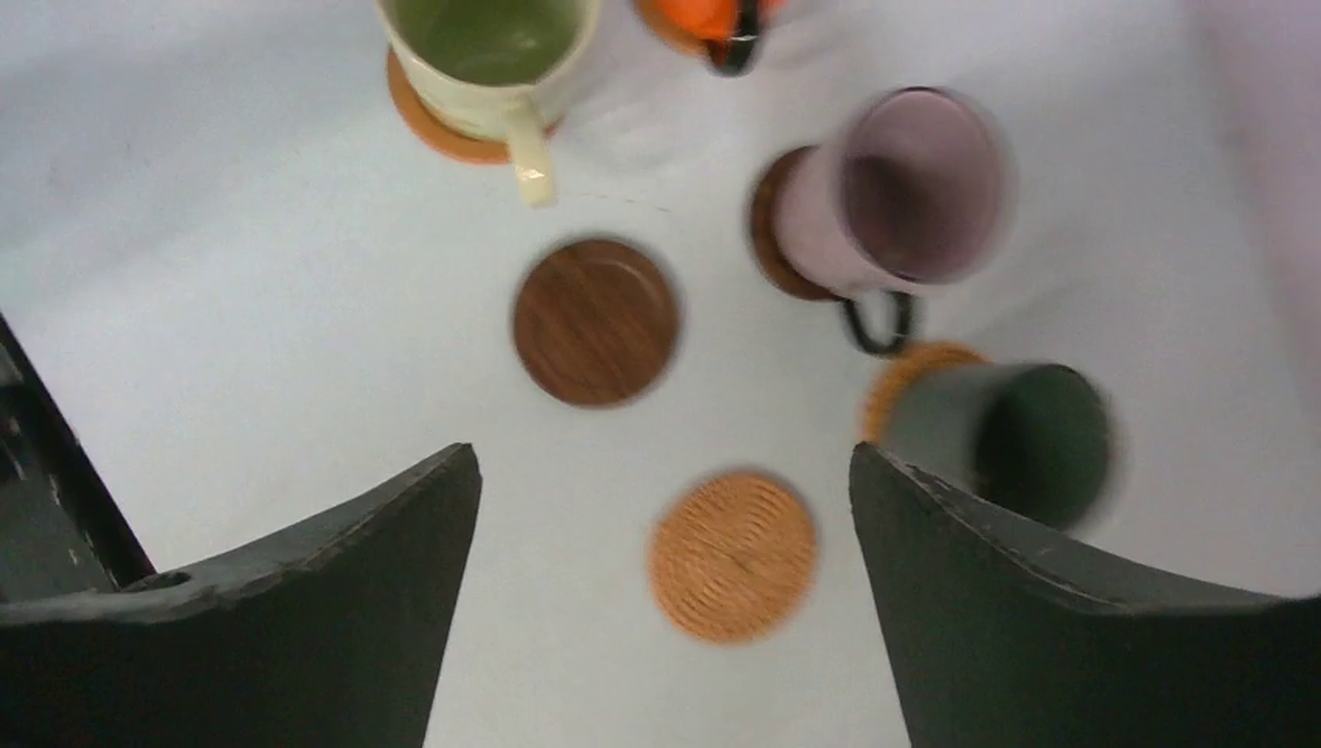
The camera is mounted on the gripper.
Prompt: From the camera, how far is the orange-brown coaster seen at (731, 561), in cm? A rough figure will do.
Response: 39 cm.

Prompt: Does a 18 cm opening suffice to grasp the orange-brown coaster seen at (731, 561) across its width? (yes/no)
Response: yes

